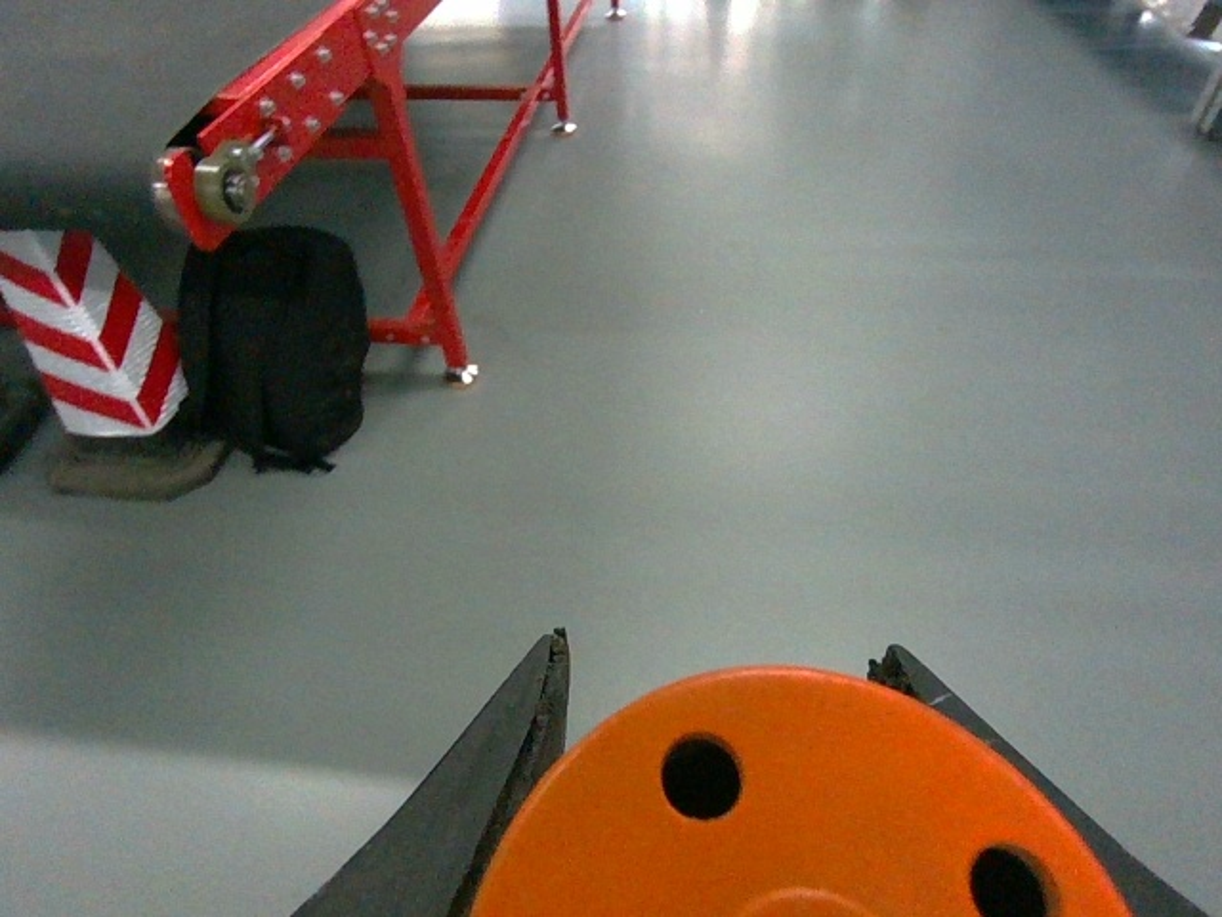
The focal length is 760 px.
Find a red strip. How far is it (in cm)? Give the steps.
Pixel: (125, 300)
Edge pixels: (110, 354), (131, 283)
Size in the image = √((131 − 110)² + (354 − 283)²) = 74 px
Actual size ≈ 14.1 cm
Depth = focal length × actual size / size in the image = 760 × 14.1 / 74 = 144.8 cm
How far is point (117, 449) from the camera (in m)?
1.537
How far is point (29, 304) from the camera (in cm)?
131.2
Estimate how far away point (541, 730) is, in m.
0.082
